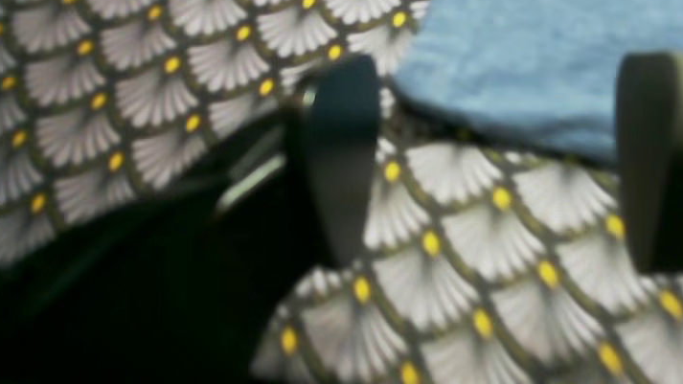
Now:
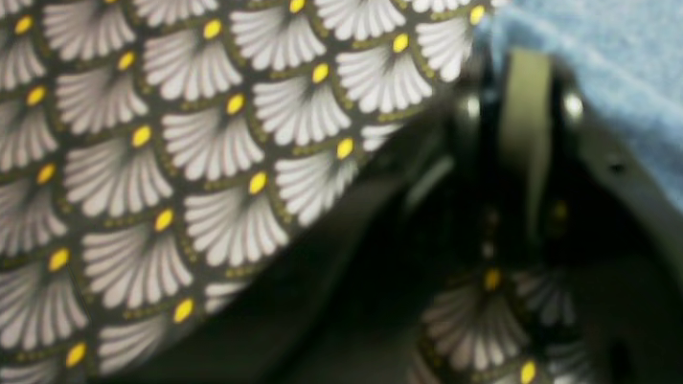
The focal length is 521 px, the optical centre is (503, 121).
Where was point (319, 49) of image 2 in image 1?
out of view
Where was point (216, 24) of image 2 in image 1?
out of view
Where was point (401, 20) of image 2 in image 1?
out of view
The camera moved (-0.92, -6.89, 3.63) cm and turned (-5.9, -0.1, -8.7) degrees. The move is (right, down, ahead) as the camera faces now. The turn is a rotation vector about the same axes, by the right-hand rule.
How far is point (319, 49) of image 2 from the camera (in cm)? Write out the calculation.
Same point in image 1: out of view, so can't triangulate
Depth ≈ 17.5 cm
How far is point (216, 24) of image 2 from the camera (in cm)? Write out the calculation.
Same point in image 1: out of view, so can't triangulate
Depth ≈ 17.5 cm
